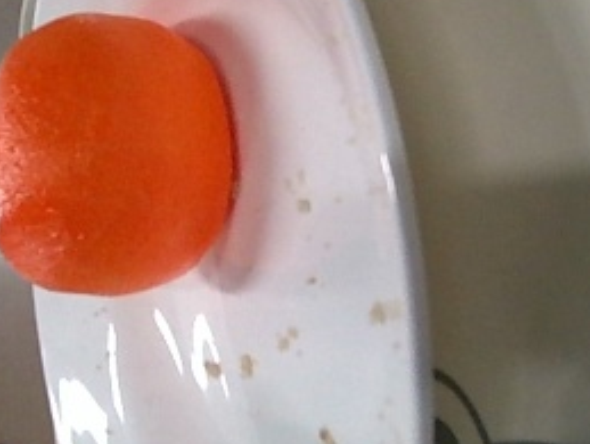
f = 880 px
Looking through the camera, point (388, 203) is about 11.7 centimeters away.
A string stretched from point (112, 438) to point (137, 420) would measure 1.2 centimeters.
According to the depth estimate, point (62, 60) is 20.1 centimeters from the camera.
